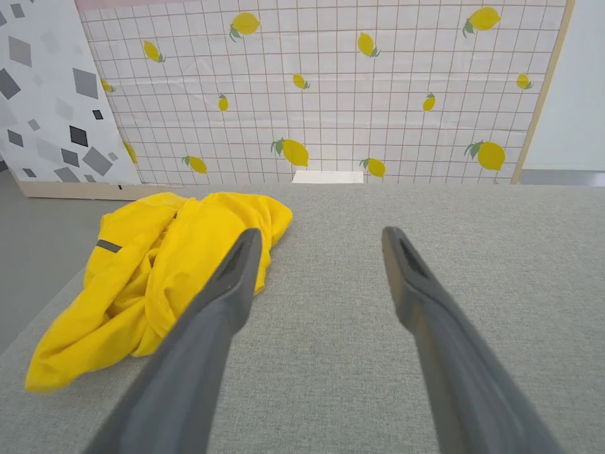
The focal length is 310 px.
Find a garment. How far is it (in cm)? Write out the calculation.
Location: (167, 237)
Edge pixels: (47, 330), (276, 200)
Apparent size = sqrt((276 - 47)^2 + (330 - 200)^2) = 263 px
Real size: about 22.1 cm
Distance from the camera = focal length * real size / apparent size = 310 * 22.1 / 263 = 26.0 cm
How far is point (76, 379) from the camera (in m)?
0.229
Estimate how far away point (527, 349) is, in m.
0.218
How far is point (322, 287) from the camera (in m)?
0.281
